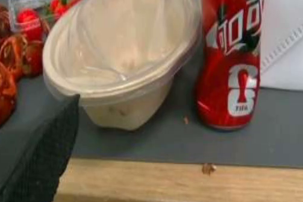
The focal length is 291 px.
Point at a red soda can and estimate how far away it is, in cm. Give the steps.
Position in the image: (232, 25)
Opposite edges: (203, 23), (261, 23)
Span in pixels = 261 − 203 = 58 px
Physical span ≈ 4.9 cm
Depth = focal length × physical span / span in pixels = 291 × 4.9 / 58 = 24.6 cm
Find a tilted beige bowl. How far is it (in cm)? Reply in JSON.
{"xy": [123, 49], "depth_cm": 33.0}
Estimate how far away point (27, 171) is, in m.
0.081
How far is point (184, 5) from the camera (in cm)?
33.4
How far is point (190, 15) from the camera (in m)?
0.311
